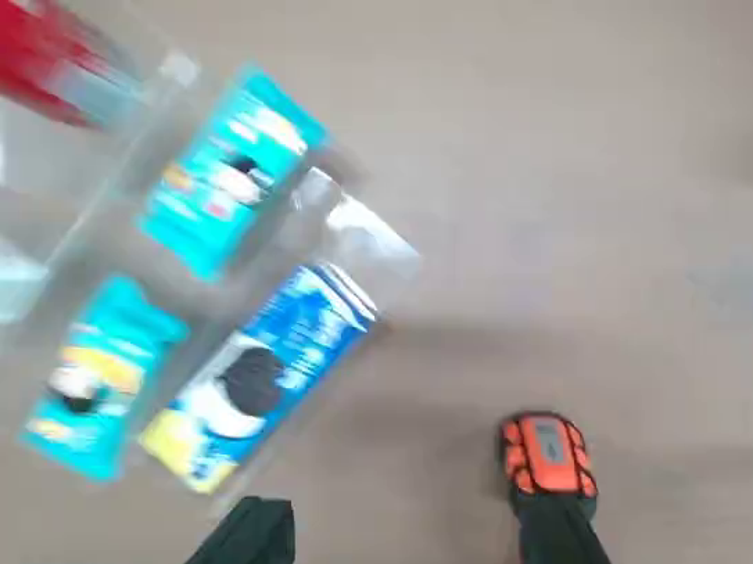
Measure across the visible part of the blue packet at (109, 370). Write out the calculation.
Physical size ≈ 12.1 cm
Edges: (64, 463), (145, 296)
Apparent size = √((145 - 64)² + (463 - 296)²) = 186 px
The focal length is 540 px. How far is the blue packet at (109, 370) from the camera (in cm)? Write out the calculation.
Depth = focal length × physical size / apparent size = 540 × 12.1 / 186 = 35.1 cm
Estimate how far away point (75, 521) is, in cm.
47.9
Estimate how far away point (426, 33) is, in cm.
43.1
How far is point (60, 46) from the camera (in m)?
0.23
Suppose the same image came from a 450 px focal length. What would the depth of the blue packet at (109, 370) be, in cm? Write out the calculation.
Depth = focal length × physical size / apparent size = 450 × 12.1 / 186 = 29.3 cm
